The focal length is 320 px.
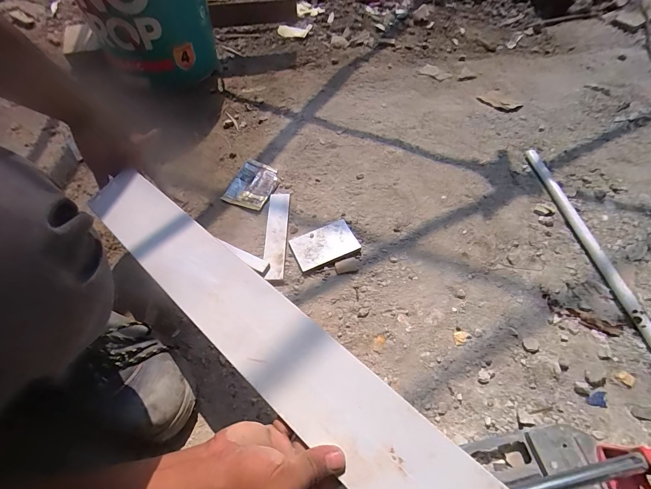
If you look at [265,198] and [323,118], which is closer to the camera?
[265,198]

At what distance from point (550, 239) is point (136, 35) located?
99.3 cm

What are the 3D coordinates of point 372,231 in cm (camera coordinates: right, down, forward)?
(8.6, -2.4, 58.5)

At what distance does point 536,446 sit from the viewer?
37.6cm

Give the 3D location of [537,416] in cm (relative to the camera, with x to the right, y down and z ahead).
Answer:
(27.6, 22.5, 41.5)

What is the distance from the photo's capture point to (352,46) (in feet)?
3.475

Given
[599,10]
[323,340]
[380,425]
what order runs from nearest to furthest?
[380,425], [323,340], [599,10]

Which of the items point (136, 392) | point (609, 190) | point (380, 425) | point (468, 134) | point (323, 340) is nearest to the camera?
point (380, 425)

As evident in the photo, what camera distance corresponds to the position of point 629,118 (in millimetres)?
754

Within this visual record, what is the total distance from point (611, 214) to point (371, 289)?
0.490 m

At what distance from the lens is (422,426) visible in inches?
9.93

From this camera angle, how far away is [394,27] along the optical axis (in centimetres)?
116.6

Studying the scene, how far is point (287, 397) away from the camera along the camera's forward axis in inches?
11.21

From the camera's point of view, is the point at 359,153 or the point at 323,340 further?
the point at 359,153

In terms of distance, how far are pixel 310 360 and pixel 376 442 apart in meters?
0.084

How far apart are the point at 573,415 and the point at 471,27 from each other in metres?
1.243

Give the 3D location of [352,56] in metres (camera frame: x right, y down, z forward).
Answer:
(0.084, -0.584, 0.990)

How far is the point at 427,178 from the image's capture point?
65.8 centimetres

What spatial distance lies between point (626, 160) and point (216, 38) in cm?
122.0

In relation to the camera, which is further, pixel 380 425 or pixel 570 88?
pixel 570 88

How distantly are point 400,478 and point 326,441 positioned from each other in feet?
0.200

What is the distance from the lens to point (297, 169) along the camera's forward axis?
68.7cm

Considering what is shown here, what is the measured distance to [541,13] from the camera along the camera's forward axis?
1.083 m
